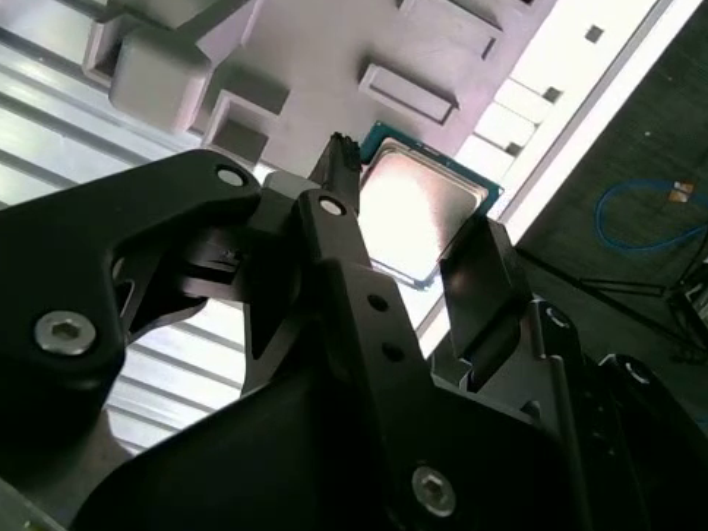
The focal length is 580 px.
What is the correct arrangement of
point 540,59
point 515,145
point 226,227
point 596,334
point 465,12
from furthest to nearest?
point 596,334 → point 515,145 → point 540,59 → point 465,12 → point 226,227

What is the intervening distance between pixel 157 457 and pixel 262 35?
299 millimetres

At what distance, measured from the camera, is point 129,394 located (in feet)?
1.635

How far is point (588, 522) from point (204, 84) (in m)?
0.180

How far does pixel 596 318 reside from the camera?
146.6 centimetres

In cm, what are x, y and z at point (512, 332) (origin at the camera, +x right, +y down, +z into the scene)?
(3.5, 1.5, 12.8)

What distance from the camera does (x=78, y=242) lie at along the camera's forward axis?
8.1 centimetres

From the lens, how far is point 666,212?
4.324 ft

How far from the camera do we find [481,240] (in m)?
0.156

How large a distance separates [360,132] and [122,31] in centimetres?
14.3

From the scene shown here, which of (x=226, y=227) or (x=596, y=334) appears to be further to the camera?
(x=596, y=334)

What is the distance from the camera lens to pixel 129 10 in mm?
317

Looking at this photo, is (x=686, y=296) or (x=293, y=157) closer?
(x=293, y=157)

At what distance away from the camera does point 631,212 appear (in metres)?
1.323

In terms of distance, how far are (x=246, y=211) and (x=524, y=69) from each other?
27.1cm

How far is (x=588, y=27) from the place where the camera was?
0.316 metres

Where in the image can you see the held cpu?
(424,204)

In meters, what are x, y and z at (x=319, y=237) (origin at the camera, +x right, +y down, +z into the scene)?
(-0.006, -0.005, 0.103)
